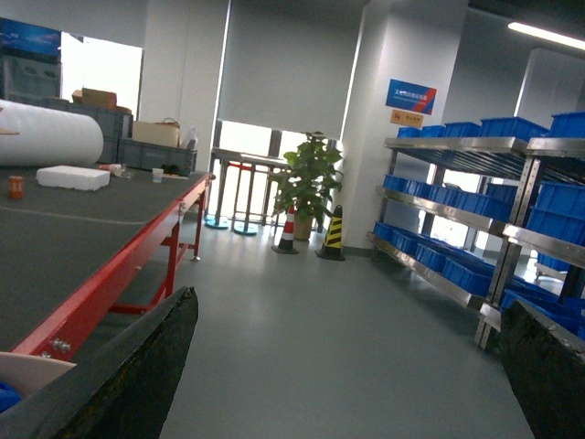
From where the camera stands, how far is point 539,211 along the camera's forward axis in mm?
2253

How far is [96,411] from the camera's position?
0.209 feet

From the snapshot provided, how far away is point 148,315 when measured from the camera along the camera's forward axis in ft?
0.27

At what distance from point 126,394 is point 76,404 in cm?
1.0

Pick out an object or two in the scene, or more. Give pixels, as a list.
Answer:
- grey floor (346, 337)
- potted plant (310, 182)
- ceiling strip light (548, 36)

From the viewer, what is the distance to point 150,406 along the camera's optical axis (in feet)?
0.26

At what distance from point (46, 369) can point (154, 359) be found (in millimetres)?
317

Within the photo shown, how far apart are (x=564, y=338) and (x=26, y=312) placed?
847mm

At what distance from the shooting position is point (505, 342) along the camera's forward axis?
0.09 metres

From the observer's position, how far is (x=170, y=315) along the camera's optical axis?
8.4 cm

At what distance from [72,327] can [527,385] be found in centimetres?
82.1

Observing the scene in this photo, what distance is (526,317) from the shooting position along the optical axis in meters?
0.09

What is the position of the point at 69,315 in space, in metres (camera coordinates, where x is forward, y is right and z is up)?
(0.701, -0.448, -0.173)

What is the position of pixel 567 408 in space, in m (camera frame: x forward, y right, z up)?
(0.073, 0.053, -0.036)

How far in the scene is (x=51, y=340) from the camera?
631 mm
